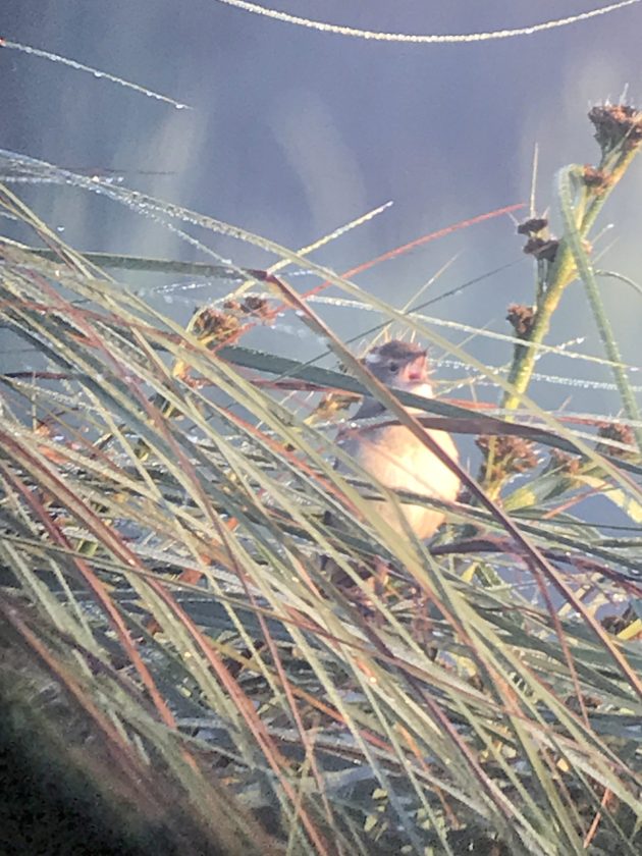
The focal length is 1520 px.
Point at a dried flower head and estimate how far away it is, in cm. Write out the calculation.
Location: (506, 455)
Opposite edges: (478, 447), (538, 462)
Span in pixels = √((538 − 478)² + (462 − 447)²) = 62 px
True span ≈ 2.5 cm
Depth = focal length × true span / span in pixels = 1520 × 2.5 / 62 = 61.3 cm
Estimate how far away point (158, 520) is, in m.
0.422
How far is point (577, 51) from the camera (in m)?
0.770
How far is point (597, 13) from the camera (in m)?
0.764
